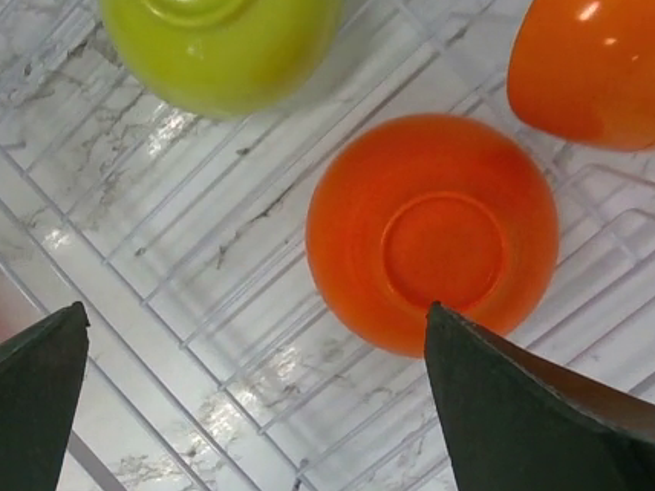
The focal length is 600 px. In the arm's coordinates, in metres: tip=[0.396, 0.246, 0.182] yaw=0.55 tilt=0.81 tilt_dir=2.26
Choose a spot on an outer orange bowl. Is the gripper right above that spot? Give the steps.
Outer orange bowl: at (634, 52)
Spot straight below the gripper: (302, 261)
Gap right in the image ≈ 0.113 m
Gap up in the image ≈ 0.077 m
Image right, in the arm's axes = (cos(yaw), sin(yaw)) = (cos(0.55), sin(0.55)) = (0.853, 0.523)
Image up, in the arm's axes = (-sin(yaw), cos(yaw)) = (-0.523, 0.853)
Move = gap right · image right + gap up · image up = 0.113 · (0.853, 0.523) + 0.077 · (-0.523, 0.853) = (0.056, 0.125) m
New position = tip + move = (0.396, 0.246) + (0.056, 0.125) = (0.452, 0.371) m
Distance to move = √(0.056² + 0.125²) = 0.137 m
Lined up (within 0.02 m)? 0.137 ≥ 0.02, so no
